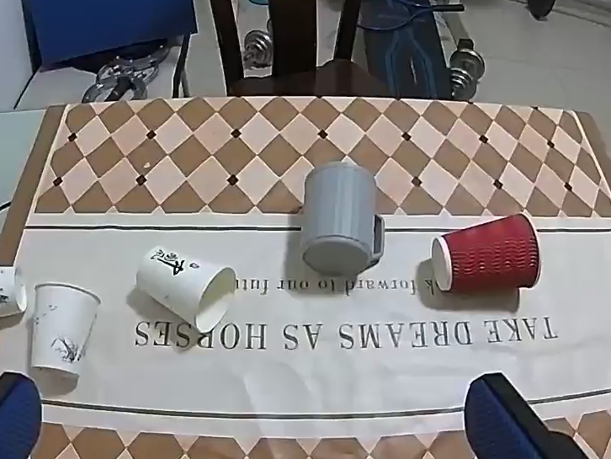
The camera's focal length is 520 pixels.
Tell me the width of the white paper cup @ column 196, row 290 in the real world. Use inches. 2.3 inches
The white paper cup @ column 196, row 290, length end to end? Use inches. 4.1 inches
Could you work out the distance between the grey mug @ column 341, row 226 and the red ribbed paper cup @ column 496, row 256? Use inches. 6.7 inches
